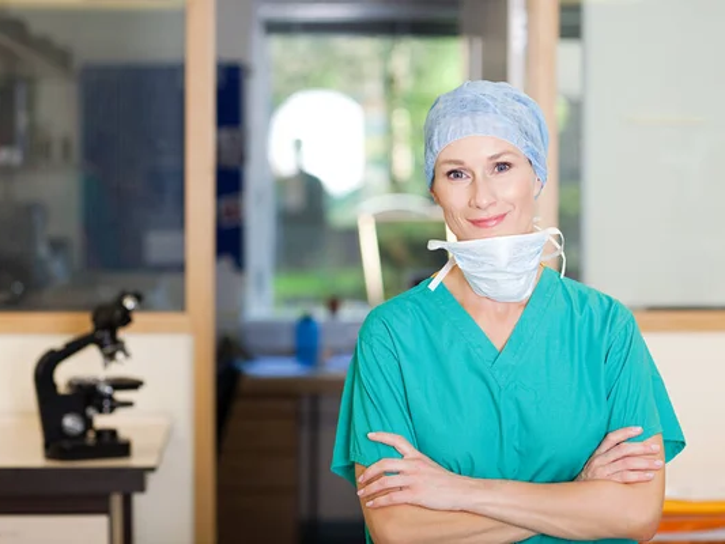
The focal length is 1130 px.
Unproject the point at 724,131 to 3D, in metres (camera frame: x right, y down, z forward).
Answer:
(1.05, -0.41, 3.28)

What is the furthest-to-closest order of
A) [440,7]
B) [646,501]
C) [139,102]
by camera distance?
[440,7] > [139,102] > [646,501]

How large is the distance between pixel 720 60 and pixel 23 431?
2200mm

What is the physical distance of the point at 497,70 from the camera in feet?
13.1

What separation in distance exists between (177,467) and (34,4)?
1.35 metres

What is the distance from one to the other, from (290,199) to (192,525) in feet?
7.69

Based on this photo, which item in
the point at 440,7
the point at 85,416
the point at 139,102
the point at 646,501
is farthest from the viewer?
the point at 440,7

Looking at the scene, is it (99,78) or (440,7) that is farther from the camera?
(440,7)

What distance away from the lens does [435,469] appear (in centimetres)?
173

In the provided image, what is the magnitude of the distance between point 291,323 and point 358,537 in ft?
3.23

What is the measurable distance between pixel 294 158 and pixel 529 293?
353 cm

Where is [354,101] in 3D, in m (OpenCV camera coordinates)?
(-0.04, -0.80, 5.29)

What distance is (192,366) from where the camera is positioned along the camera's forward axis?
3156 millimetres

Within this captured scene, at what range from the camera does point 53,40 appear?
3.17 metres

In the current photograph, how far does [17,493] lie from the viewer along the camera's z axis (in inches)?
101

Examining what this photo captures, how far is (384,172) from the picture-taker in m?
5.34

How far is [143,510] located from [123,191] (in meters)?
0.90

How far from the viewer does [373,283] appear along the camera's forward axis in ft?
17.2

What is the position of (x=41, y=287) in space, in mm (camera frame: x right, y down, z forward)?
(-899, 44, 3183)

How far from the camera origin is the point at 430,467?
1.73m

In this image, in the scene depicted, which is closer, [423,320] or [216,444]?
[423,320]

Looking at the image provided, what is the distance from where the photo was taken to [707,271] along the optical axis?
330 centimetres

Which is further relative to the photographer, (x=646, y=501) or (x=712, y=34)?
(x=712, y=34)
